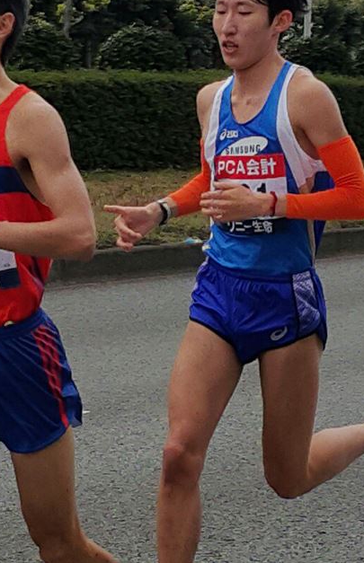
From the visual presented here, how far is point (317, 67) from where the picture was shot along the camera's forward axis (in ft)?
97.3

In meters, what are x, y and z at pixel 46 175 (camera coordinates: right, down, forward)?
(-0.31, -0.24, 3.29)

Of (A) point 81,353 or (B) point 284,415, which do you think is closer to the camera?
(B) point 284,415

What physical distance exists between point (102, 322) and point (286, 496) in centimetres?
607

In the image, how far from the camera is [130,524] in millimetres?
5372

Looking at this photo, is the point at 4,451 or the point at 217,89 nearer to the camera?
the point at 217,89

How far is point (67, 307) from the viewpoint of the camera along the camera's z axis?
437 inches

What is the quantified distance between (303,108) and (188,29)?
3265cm

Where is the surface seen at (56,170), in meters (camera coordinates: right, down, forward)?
(-0.29, -0.26, 3.30)

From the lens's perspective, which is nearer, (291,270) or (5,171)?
(5,171)

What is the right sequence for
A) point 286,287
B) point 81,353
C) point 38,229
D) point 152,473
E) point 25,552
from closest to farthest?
point 38,229 → point 286,287 → point 25,552 → point 152,473 → point 81,353

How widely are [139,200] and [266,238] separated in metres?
11.6

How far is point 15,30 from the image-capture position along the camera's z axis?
3455mm

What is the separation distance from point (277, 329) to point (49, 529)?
976mm

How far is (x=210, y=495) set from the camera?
5802mm

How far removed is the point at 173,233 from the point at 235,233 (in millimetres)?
10017

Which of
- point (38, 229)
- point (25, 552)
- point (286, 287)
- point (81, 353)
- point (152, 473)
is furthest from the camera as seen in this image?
point (81, 353)

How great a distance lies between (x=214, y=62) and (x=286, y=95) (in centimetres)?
2188

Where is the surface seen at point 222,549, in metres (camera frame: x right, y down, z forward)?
(0.14, 0.96, 5.09)

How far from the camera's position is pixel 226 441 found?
674 cm

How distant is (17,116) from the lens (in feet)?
10.9

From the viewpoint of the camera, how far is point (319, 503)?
5.70 m

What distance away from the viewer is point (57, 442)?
3420 millimetres
